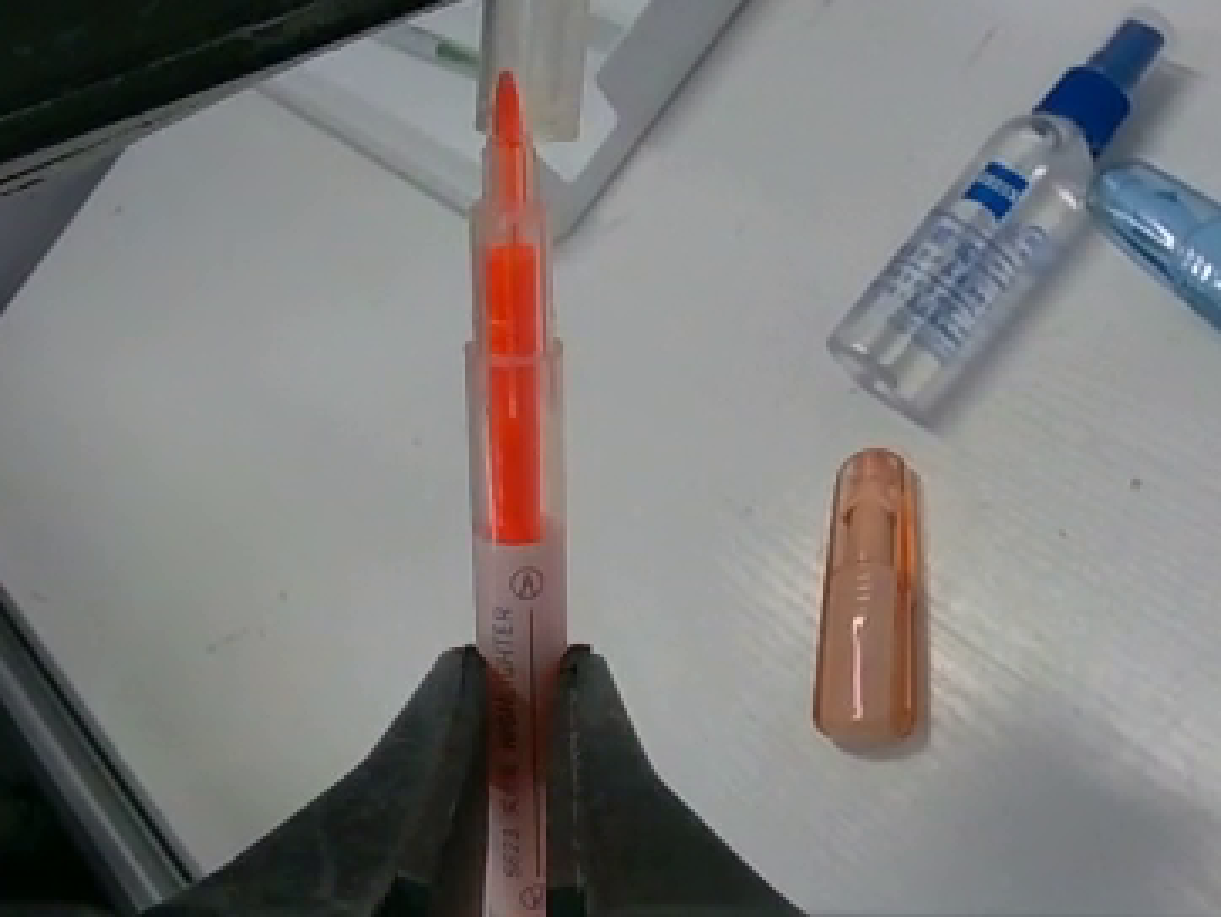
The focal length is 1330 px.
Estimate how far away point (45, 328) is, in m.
0.626
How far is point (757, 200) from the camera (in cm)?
44.4
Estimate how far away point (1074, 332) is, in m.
0.373
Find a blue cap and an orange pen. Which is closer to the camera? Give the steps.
Blue cap: at (1091, 96), depth ~ 37.2 cm
Orange pen: at (521, 568), depth ~ 13.3 cm
Compare the depths: 13.3 < 37.2
Closer: orange pen
